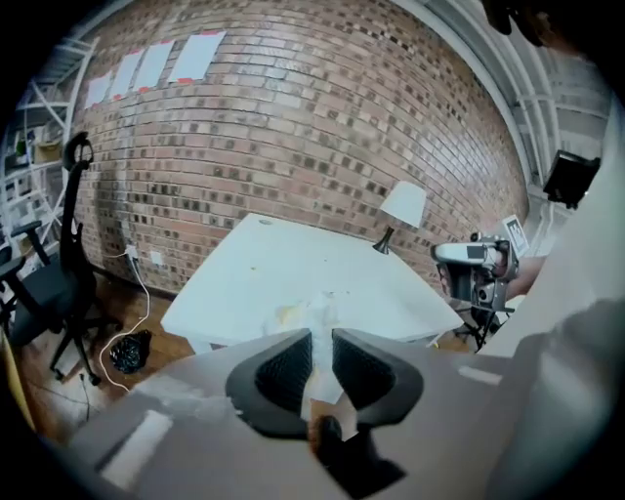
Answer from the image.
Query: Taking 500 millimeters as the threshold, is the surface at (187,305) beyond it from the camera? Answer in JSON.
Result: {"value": false}
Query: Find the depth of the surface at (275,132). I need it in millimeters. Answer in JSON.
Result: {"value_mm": 402}
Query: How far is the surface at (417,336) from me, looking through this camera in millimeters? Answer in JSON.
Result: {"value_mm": 318}
